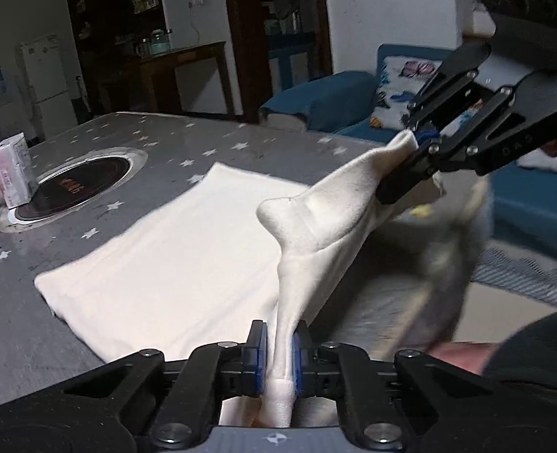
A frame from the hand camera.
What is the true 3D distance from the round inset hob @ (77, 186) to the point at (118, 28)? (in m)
3.874 m
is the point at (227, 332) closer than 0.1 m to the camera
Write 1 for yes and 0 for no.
0
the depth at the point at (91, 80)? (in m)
4.038 m
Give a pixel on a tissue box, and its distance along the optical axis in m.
(10, 172), 0.514 m
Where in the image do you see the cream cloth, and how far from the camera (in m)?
(180, 259), 0.323 m
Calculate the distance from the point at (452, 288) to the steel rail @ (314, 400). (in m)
not in frame
